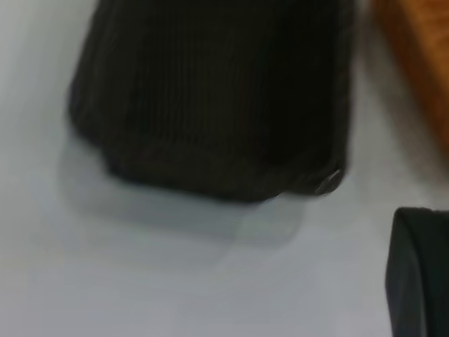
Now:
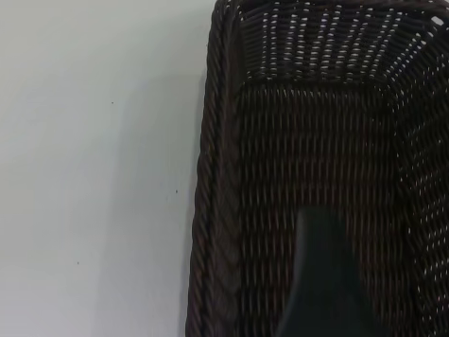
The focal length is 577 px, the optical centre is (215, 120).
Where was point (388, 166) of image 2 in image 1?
[274, 44]
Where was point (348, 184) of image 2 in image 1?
[238, 50]
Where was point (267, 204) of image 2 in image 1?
[167, 54]
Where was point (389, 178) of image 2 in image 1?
[273, 53]
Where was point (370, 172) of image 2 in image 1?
[258, 46]
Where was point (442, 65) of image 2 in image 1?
out of view
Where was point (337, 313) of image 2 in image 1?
on the gripper
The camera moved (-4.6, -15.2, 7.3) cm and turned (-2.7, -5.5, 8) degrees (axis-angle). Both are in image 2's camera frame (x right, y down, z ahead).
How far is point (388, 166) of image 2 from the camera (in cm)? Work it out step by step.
Same point in image 1: (274, 44)
Lens distortion: small
With the camera's turn undone = (274, 44) rotated by (2.7, 5.5, -8) degrees = (318, 3)
Shift in y = 3 - 166 = -163 px
Pixels from centre = 3 - 120 = -117 px
Depth = (focal length × move down - pixels from centre × move ahead) / shift = (577 × (-15.2) - (-117) × 7.3) / (-163) = (-8770.4 - (-854.1)) / (-163) = -7916.3 / (-163) = 48.6 cm
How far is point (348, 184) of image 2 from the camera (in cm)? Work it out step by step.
Same point in image 1: (238, 50)
Lens distortion: small
With the camera's turn undone = (238, 50) rotated by (2.7, 5.5, -8) degrees = (282, 15)
Shift in y = 15 - 184 = -169 px
Pixels from centre = 15 - 120 = -105 px
Depth = (focal length × move down - pixels from centre × move ahead) / shift = (577 × (-15.2) - (-105) × 7.3) / (-169) = (-8770.4 - (-766.5)) / (-169) = -8003.9 / (-169) = 47.4 cm
